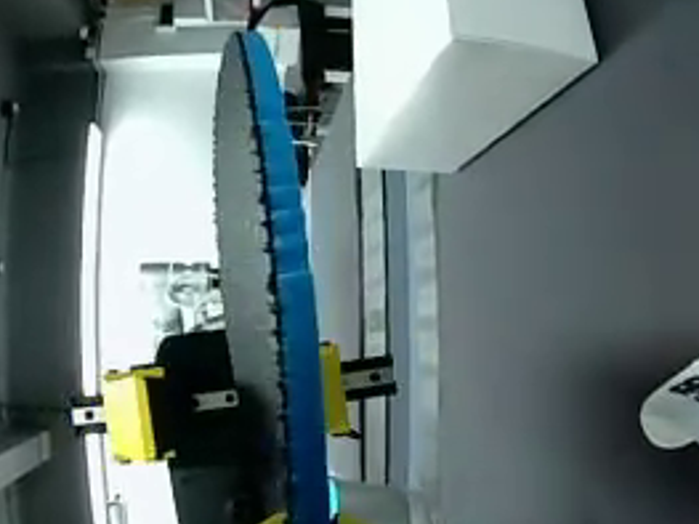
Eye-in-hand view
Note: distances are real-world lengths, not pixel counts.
Prompt: Report the point-to-point distance between the spot at (601,97) and the spot at (46,6).
Response: 5.00 metres

Prompt: Determine whether the spot at (687,389) or the spot at (3,160) is closer to the camera.
Response: the spot at (687,389)

Prompt: Which of the spot at (596,275) and the spot at (152,25) is the camera farther from?
Response: the spot at (152,25)

Prompt: The spot at (97,115) is how far from the camera?
Response: 4.60 metres

Prompt: Is the spot at (46,6) or the spot at (601,97) the nearer one?
Response: the spot at (601,97)

